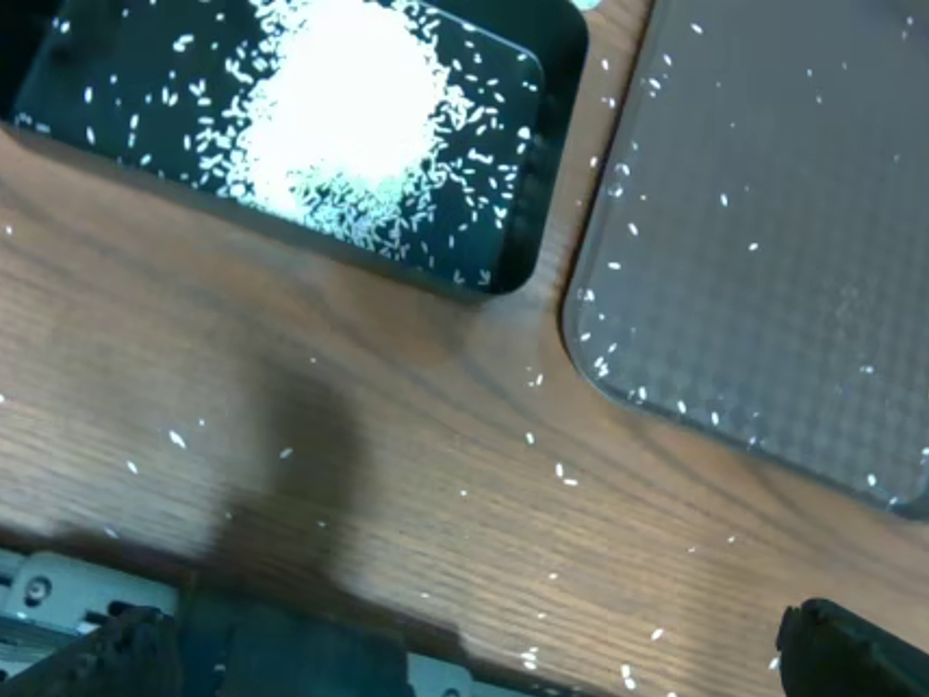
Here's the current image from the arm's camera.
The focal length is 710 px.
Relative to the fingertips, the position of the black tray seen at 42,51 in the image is higher.
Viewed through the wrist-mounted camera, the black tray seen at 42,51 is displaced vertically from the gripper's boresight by 0.07 metres up.
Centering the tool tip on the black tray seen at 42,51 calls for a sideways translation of 0.21 metres left.
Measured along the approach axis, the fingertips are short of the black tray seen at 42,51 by 0.30 metres.
